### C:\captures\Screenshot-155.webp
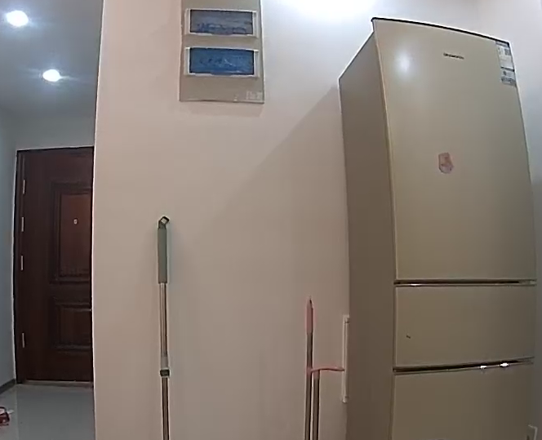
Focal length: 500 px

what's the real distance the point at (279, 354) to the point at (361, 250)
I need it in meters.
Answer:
0.5
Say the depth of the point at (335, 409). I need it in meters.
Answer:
1.8
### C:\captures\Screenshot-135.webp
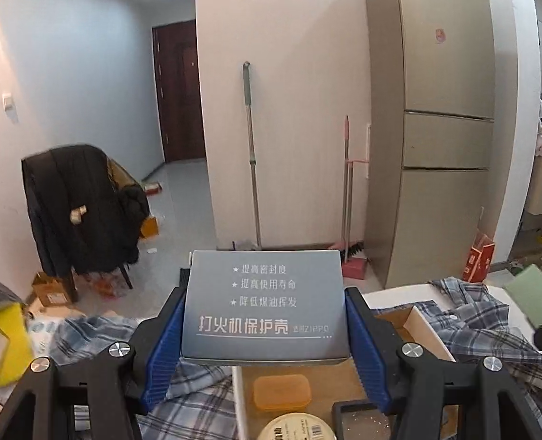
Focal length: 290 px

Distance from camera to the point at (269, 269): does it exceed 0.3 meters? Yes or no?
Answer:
no
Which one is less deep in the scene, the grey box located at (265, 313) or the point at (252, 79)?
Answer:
grey box located at (265, 313)
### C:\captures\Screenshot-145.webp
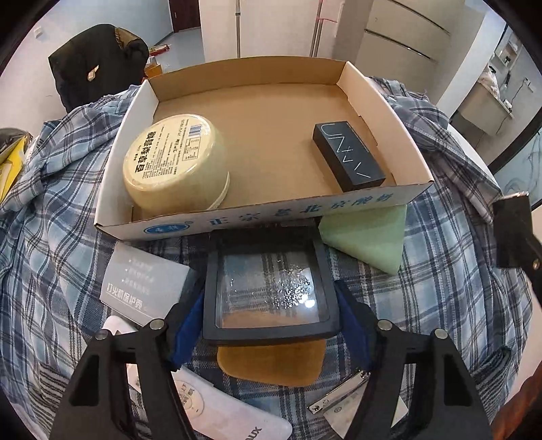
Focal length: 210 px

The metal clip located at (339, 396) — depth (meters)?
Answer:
0.1
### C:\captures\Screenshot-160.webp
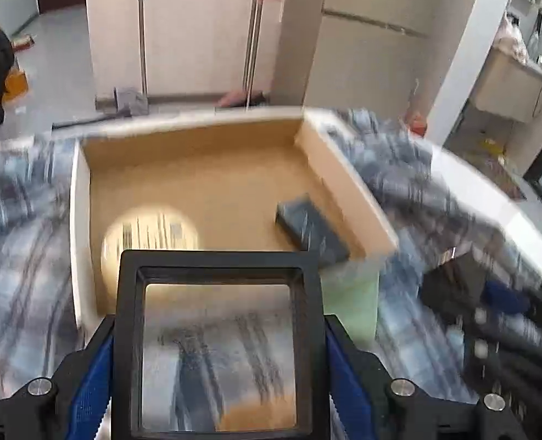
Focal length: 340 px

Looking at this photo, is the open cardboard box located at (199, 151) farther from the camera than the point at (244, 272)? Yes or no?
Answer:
yes
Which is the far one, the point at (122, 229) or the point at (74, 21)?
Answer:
point at (74, 21)
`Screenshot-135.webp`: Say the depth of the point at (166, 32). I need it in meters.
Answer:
3.4
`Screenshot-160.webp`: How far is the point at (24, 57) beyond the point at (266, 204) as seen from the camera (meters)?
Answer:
1.7
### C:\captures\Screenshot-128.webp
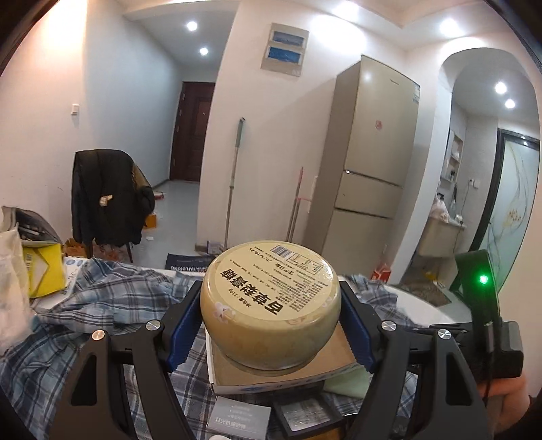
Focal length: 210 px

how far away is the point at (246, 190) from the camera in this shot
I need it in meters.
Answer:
1.7
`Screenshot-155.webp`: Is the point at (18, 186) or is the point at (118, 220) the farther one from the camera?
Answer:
point at (18, 186)
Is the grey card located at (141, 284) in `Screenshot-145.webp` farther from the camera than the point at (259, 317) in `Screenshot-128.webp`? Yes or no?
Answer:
yes
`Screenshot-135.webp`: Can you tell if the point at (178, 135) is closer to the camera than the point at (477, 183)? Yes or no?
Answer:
no
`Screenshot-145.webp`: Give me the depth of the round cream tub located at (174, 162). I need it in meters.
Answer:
0.1
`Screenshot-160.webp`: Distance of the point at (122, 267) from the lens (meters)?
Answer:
0.1
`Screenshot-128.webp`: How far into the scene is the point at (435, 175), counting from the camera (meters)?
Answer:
1.3
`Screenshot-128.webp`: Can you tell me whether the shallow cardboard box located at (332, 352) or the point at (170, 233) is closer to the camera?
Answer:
shallow cardboard box located at (332, 352)
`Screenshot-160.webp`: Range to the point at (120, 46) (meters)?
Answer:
1.4
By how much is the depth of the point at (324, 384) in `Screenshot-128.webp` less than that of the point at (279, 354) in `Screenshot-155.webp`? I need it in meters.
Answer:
1.6
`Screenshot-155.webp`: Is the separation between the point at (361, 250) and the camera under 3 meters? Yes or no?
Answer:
yes
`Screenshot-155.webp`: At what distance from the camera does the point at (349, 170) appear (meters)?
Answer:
1.9
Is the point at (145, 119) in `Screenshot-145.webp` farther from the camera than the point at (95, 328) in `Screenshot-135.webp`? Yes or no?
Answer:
no
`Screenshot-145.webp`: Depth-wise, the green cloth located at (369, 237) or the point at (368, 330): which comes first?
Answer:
point at (368, 330)
